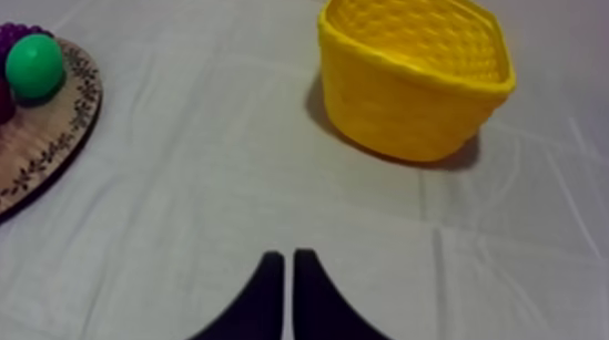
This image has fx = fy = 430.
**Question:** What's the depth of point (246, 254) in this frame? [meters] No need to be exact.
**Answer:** 0.30 metres.

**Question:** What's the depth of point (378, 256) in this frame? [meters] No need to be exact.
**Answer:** 0.32 metres.

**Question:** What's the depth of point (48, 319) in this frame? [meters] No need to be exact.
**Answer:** 0.24 metres.

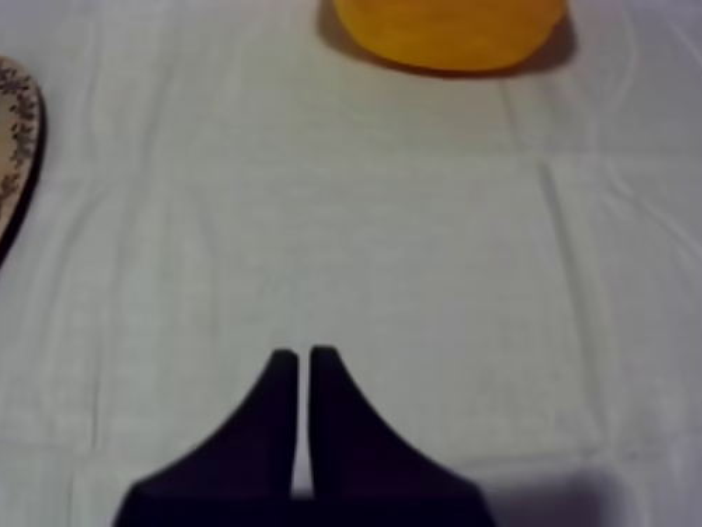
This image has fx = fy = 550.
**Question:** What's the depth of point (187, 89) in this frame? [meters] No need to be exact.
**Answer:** 0.34 metres.

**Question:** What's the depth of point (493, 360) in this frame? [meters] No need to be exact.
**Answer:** 0.24 metres.

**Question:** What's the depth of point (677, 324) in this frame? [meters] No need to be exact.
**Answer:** 0.25 metres.

